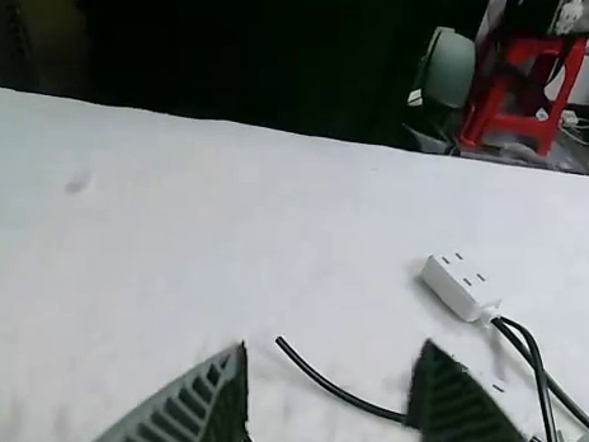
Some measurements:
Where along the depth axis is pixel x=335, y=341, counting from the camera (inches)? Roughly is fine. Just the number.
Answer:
13
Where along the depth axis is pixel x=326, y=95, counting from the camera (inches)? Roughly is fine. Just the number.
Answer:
30
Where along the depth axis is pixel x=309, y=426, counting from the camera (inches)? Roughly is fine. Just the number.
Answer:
12
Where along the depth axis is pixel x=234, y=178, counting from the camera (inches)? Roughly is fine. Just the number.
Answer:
18
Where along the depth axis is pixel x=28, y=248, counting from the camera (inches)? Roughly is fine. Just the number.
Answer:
14
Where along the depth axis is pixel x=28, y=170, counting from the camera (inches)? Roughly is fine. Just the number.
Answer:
16
